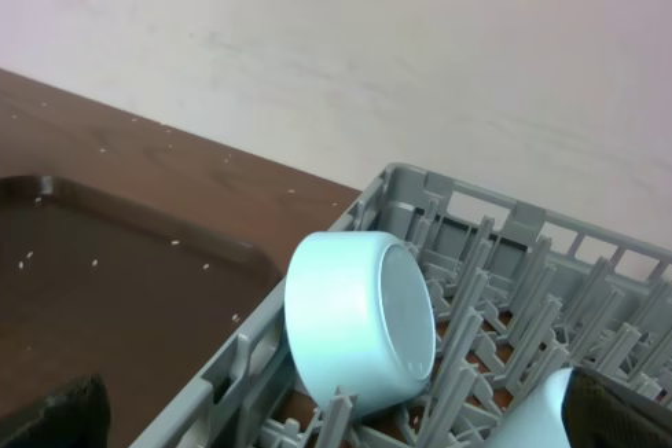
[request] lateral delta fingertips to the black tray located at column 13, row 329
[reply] That's 219 mm left.
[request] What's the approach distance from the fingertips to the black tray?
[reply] Close to 173 mm.
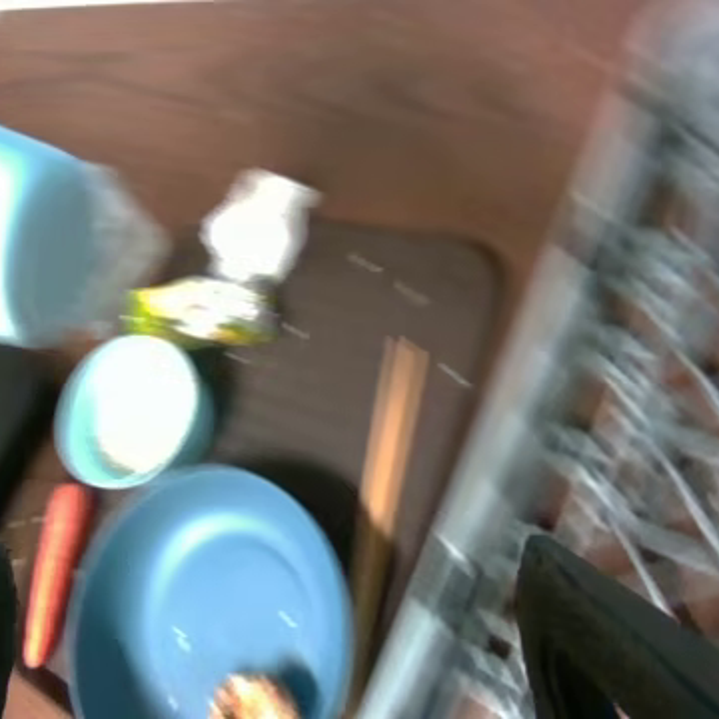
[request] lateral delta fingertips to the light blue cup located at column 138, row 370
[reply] That's 111 mm left.
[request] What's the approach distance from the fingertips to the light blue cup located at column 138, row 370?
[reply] Close to 403 mm.
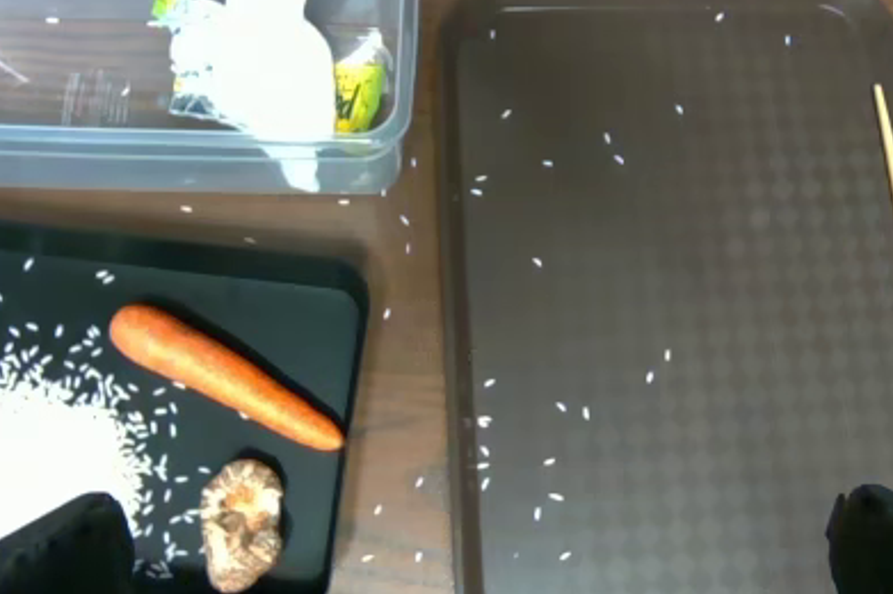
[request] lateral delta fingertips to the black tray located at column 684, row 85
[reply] That's 127 mm right.
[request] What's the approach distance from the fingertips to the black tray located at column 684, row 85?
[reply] Close to 404 mm.
